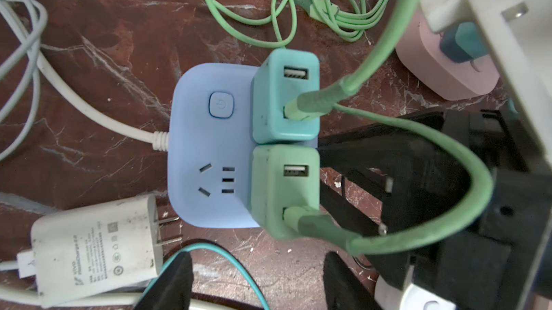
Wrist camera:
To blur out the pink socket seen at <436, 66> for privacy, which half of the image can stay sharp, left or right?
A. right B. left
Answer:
B
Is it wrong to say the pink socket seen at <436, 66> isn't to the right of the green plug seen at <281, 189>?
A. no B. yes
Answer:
B
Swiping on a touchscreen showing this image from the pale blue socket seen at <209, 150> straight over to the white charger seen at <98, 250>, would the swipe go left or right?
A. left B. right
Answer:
A
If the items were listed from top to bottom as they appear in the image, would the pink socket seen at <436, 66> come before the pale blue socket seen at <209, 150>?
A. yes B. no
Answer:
A
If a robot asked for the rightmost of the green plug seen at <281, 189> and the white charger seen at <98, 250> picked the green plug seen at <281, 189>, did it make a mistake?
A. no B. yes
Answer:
A
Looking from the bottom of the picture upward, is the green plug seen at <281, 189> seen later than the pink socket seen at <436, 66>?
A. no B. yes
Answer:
A
